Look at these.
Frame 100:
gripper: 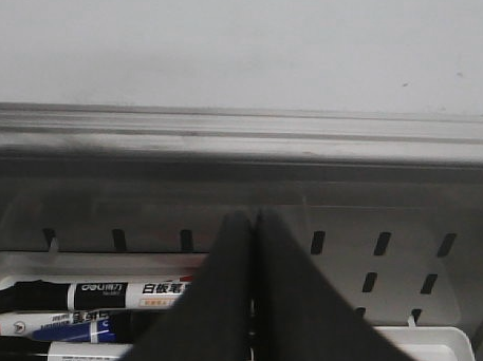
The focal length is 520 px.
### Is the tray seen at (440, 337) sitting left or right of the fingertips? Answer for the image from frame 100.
right

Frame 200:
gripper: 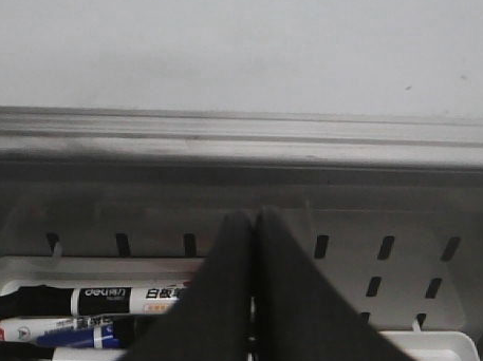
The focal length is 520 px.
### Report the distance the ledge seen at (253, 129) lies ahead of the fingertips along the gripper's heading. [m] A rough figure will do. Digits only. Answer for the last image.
0.08

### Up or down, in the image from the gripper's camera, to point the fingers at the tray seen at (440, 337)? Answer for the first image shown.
down

